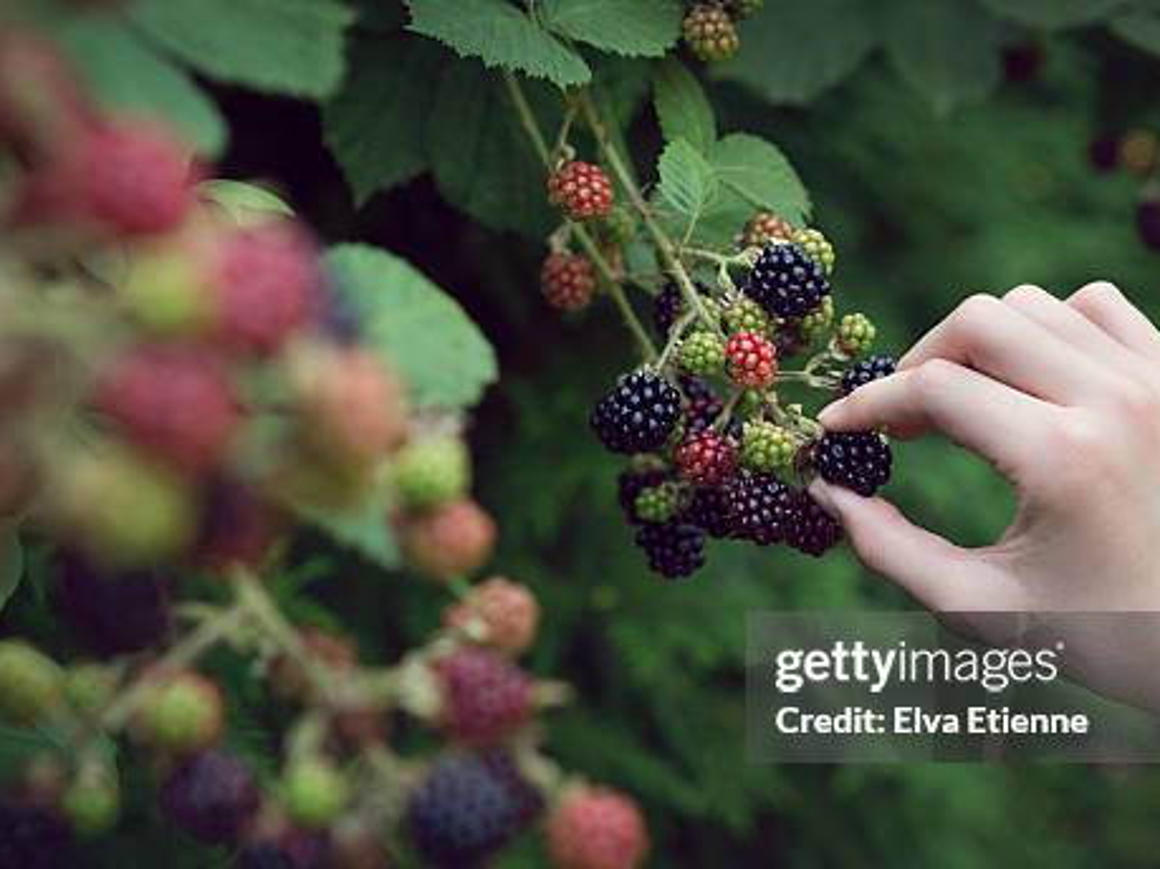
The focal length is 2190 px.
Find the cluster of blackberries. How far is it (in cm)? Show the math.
Location: (739, 410)
Opposite edges: (673, 577), (815, 231)
Size in pixels = √((815 - 673)² + (577 - 231)²) = 374 px
Actual size ≈ 7.6 cm
Distance = focal length · actual size / size in pixels = 2190 · 7.6 / 374 = 44.5 cm
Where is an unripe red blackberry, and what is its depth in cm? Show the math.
Location: (173, 405)
Opposite edges: (112, 367), (231, 440)
Size in pixels = √((231 - 112)² + (440 - 367)²) = 140 px
Actual size ≈ 2.0 cm
Distance = focal length · actual size / size in pixels = 2190 · 2.0 / 140 = 31.3 cm
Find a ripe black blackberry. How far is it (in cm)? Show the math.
Location: (463, 814)
Opposite edges: (430, 862), (499, 771)
Size in pixels = √((499 - 430)² + (862 - 771)²) = 114 px
Actual size ≈ 1.8 cm
Distance = focal length · actual size / size in pixels = 2190 · 1.8 / 114 = 34.6 cm
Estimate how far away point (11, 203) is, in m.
0.315
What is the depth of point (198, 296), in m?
0.312
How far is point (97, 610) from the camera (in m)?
0.368
